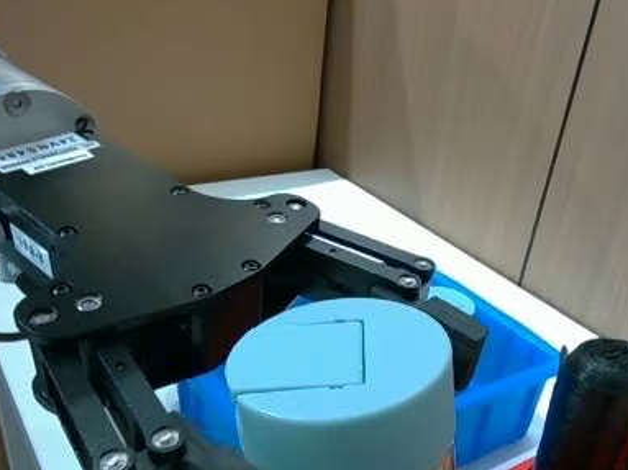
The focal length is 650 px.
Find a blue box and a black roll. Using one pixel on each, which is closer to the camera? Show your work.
Blue box: pixel (518, 361), depth ≈ 48.3 cm
Black roll: pixel (605, 377), depth ≈ 28.4 cm
Comparison: 28.4 < 48.3
Closer: black roll
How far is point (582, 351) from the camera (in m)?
0.296
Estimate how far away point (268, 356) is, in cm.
13.0
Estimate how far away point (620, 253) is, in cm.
58.9
